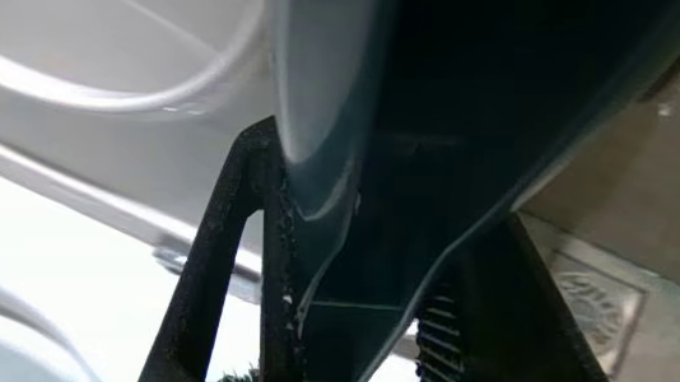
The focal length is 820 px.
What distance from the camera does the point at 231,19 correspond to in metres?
0.277

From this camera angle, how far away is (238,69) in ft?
0.829

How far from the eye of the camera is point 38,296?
0.389 metres

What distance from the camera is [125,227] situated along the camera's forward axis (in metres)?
0.397

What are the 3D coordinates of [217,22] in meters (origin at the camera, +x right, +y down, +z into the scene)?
(-0.043, -0.059, 0.281)

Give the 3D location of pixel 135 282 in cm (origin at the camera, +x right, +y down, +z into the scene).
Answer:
(-10.1, 4.4, 39.6)

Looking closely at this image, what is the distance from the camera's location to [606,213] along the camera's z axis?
789 millimetres

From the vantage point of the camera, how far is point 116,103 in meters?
0.291

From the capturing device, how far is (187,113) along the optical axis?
11.26 inches

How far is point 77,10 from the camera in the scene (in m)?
0.297

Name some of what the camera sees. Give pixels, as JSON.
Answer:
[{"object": "handle", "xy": [373, 111]}]

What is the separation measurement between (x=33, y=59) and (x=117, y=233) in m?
0.118
